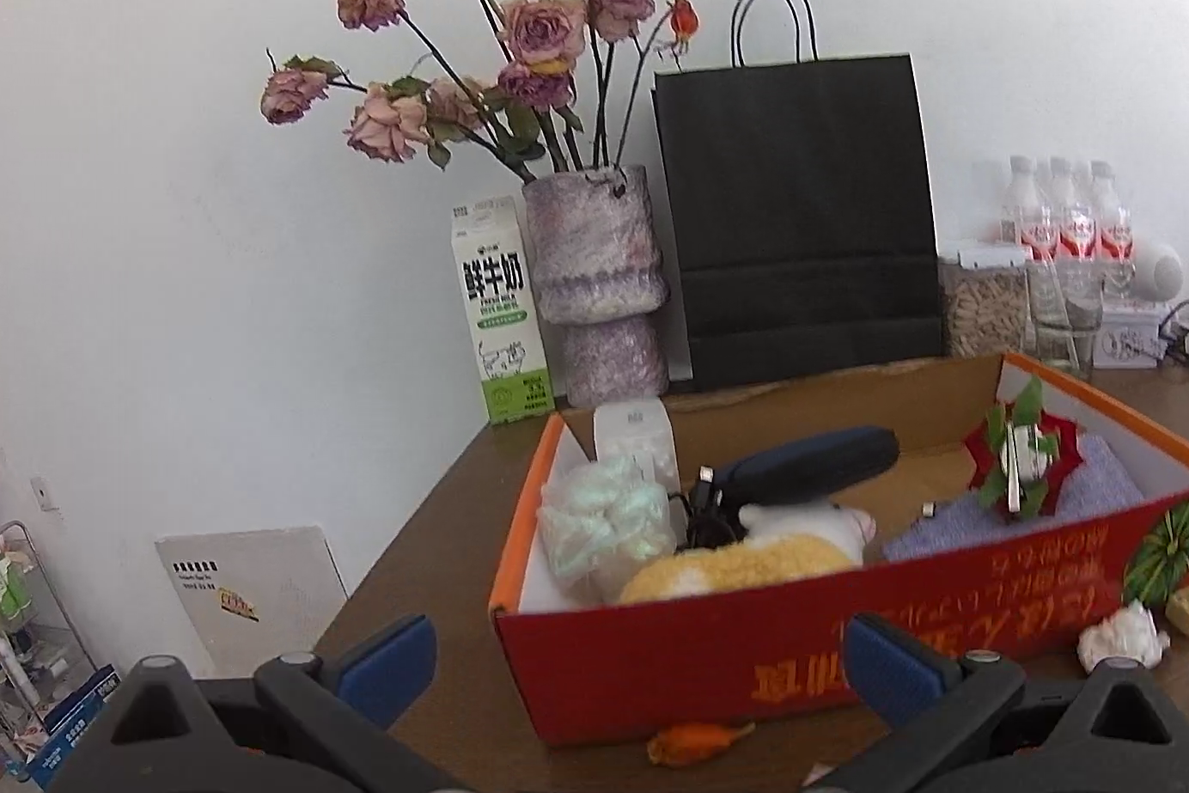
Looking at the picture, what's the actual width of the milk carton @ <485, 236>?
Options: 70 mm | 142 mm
70 mm

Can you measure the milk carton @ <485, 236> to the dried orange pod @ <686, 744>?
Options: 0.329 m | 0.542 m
0.542 m

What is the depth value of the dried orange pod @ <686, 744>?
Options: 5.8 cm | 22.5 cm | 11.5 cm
22.5 cm

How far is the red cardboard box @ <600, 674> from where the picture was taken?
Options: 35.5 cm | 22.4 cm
22.4 cm

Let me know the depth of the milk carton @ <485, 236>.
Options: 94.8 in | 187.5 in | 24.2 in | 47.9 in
24.2 in

